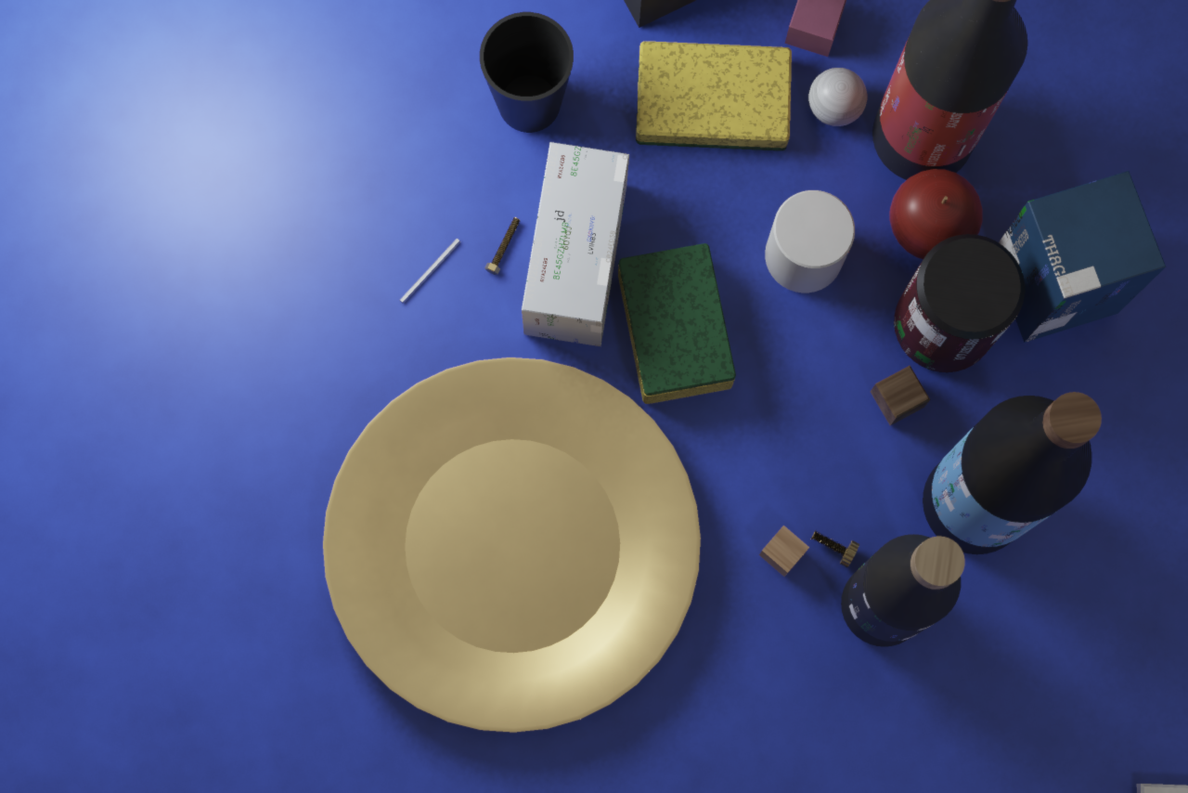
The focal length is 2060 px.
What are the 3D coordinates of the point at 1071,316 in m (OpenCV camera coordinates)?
(0.338, -0.057, 1.456)

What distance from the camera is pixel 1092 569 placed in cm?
146.9

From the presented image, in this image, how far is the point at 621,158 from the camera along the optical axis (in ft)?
4.776

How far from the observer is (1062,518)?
4.844 feet

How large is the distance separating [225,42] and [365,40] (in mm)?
104

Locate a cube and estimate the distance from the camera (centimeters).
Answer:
(783, 551), 144.5 centimeters

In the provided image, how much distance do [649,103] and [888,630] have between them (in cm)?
42.8

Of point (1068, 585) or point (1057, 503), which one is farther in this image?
point (1068, 585)

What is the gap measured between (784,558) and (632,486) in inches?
4.72

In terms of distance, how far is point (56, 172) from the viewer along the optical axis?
152.3 cm

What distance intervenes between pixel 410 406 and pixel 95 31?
381mm

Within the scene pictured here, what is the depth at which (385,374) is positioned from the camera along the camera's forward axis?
1.494 m

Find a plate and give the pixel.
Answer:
(511, 544)

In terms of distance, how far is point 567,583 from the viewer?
145.9 cm

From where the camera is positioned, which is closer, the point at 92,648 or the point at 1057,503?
the point at 1057,503

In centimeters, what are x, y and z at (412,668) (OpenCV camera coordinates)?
(-12.6, 18.9, 143.3)

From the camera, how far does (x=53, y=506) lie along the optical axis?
4.825ft

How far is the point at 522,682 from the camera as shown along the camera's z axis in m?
1.437
